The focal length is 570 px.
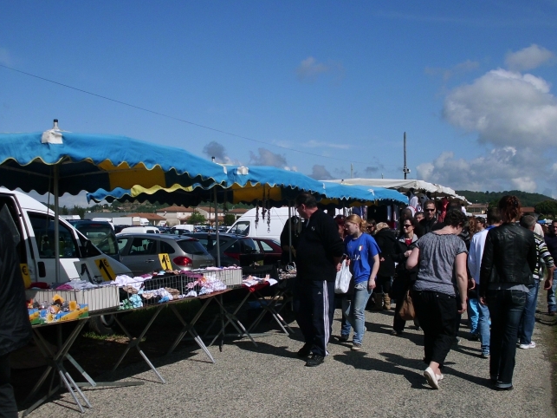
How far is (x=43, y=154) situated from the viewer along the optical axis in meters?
4.62

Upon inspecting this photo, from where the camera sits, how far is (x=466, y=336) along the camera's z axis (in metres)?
8.10

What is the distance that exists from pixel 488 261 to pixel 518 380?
1412mm

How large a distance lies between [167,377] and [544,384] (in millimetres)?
3899

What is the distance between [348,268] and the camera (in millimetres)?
7487

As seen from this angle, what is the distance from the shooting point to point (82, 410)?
4930 millimetres

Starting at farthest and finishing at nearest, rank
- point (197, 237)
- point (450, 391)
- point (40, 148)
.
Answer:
point (197, 237) → point (450, 391) → point (40, 148)

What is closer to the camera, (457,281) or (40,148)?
(40,148)

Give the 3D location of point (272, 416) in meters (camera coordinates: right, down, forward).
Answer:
(-0.05, 1.75, 4.79)

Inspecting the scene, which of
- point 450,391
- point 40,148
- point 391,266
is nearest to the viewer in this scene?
point 40,148

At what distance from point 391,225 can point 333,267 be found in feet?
32.2

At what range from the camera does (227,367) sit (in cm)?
642

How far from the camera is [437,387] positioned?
5528 mm

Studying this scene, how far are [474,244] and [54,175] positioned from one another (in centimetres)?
505

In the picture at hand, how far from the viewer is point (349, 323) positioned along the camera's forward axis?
7.77 meters

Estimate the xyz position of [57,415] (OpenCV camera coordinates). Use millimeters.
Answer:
(-1875, 1755, 4838)

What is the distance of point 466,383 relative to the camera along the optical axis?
575 centimetres

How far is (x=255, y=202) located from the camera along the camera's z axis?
11.3 meters

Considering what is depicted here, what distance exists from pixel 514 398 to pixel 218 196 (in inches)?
253

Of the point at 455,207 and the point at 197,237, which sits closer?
the point at 455,207

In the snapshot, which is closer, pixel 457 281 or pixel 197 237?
pixel 457 281

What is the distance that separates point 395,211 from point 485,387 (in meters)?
12.3

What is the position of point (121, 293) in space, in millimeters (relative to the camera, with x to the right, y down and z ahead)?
(-1508, 814, 5490)
